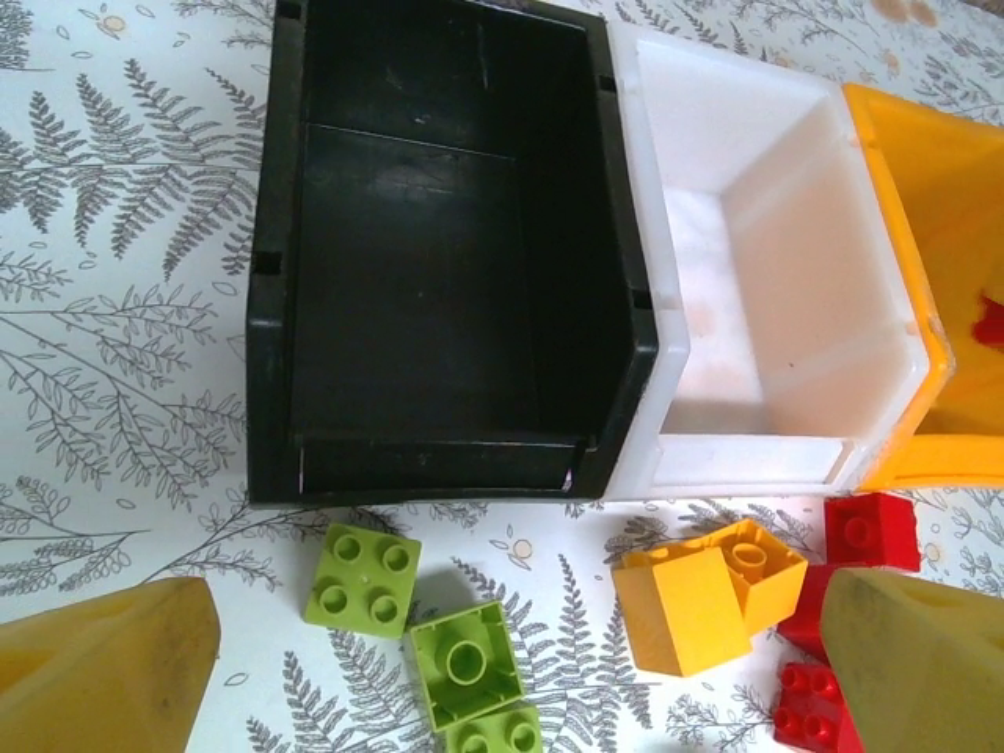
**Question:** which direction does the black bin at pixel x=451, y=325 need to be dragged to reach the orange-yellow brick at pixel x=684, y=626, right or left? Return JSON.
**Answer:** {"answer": "right"}

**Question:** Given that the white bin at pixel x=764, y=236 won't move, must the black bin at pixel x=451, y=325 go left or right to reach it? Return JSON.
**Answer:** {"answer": "right"}

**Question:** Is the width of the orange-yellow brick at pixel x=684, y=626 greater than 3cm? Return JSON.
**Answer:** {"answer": true}

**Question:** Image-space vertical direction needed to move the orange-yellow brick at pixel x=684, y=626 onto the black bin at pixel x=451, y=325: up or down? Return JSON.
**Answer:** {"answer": "up"}

